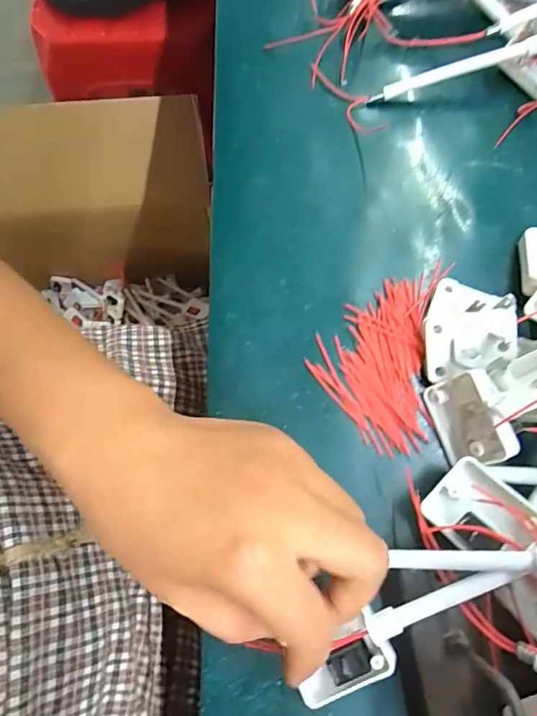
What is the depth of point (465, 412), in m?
0.246
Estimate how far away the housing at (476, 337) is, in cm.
26.8
